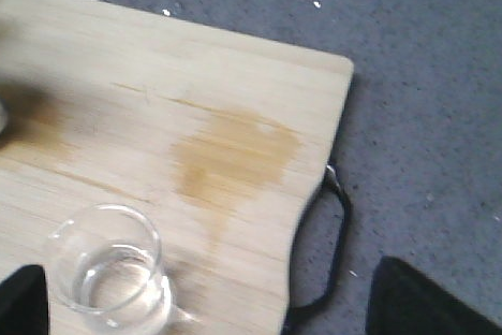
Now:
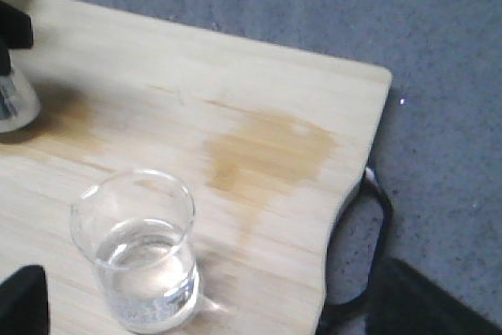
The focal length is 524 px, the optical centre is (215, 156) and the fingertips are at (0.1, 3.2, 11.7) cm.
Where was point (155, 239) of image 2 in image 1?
[128, 255]
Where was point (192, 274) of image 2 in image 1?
[164, 288]
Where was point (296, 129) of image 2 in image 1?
[261, 128]
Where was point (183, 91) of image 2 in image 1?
[149, 89]
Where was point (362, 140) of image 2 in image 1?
[324, 138]
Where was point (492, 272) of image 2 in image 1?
[443, 265]
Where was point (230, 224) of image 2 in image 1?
[199, 233]
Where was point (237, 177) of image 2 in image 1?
[204, 182]
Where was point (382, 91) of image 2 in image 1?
[344, 84]
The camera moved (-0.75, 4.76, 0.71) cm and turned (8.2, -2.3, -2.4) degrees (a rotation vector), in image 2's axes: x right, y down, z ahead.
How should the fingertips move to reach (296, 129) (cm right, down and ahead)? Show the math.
Same point in image 1: (261, 128)
Lens distortion: small
Corrected for the turn = (261, 128) rotated by (-8.2, 2.3, 2.4) degrees = (282, 206)
Shift in y = 206 - 129 = 77 px
Pixels from centre = 206 - 156 = 50 px
Depth = (focal length * move down - pixels from centre * move ahead) / shift = (524 * 4.76 - 50 * 0.71) / 77 = (2494.24 - 35.5) / 77 = 2458.74 / 77 = 31.9 cm
Right of the camera = (x - centre x) * depth / focal length = (296 - 215) * 31.9 / 524 = 4.9 cm
Down from the camera = (y - centre y) * depth / focal length = (129 - 156) * 31.9 / 524 = -1.6 cm
Offset = (right, down, depth) - fingertips = (4.9, -1.6, 31.9) - (0.1, 3.2, 11.7) = (4.8, -4.8, 20.2) cm
Between the fingers? no
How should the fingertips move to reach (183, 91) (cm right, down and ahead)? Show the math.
Same point in image 1: (149, 89)
Lens distortion: small
Corrected for the turn = (149, 89) rotated by (-8.2, 2.3, 2.4) degrees = (172, 162)
Shift in y = 162 - 91 = 71 px
Pixels from centre = 162 - 156 = 6 px
Depth = (focal length * move down - pixels from centre * move ahead) / shift = (524 * 4.76 - 6 * 0.71) / 71 = (2494.24 - 4.26) / 71 = 2489.98 / 71 = 35.1 cm
Right of the camera = (x - centre x) * depth / focal length = (183 - 215) * 35.1 / 524 = -2.1 cm
Down from the camera = (y - centre y) * depth / focal length = (91 - 156) * 35.1 / 524 = -4.4 cm
Offset = (right, down, depth) - fingertips = (-2.1, -4.4, 35.1) - (0.1, 3.2, 11.7) = (-2.2, -7.6, 23.4) cm
Between the fingers? no
